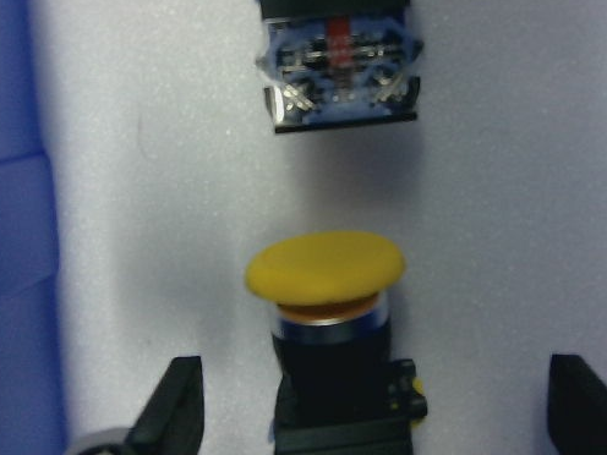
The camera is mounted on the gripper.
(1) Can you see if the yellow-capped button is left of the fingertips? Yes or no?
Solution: Yes.
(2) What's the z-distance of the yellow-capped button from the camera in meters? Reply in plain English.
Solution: 0.132 m, roughly.
